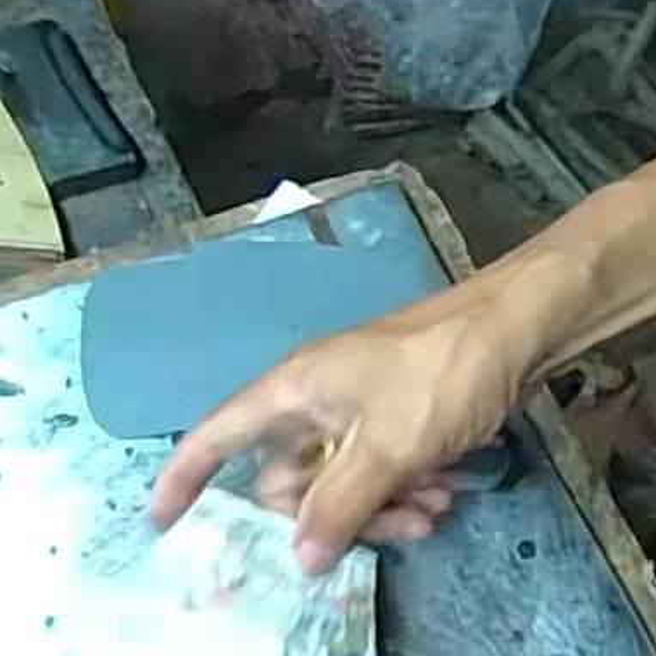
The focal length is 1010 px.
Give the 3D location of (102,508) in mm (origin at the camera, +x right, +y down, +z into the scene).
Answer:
(-96, 77, 436)

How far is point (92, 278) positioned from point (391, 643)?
22.7cm

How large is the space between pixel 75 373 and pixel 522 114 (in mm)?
1466

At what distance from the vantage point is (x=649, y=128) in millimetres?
1786

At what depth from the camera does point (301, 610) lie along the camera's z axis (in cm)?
37.0

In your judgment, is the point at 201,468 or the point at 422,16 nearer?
the point at 201,468

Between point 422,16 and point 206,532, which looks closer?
point 206,532

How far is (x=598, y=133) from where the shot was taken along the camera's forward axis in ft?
5.903

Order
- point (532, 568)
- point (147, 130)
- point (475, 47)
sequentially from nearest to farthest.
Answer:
point (532, 568) < point (147, 130) < point (475, 47)

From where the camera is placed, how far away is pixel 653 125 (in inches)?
70.09

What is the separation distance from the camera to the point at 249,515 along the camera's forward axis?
38.1 centimetres

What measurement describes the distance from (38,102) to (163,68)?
55.50 inches

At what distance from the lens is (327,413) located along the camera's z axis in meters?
0.356

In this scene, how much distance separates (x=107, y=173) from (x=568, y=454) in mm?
297

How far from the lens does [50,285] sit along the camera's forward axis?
0.501 m

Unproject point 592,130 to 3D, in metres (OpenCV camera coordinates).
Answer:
(0.477, -0.356, 1.799)

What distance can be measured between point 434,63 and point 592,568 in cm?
134.6

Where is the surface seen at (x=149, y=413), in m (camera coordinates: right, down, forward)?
(-0.081, 0.039, 0.460)

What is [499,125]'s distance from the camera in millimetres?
1792

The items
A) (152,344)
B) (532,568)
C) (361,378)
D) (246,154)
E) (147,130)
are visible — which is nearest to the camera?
(361,378)

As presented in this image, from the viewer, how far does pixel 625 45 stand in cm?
175.3

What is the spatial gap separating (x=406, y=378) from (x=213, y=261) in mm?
186

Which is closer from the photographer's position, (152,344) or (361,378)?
(361,378)
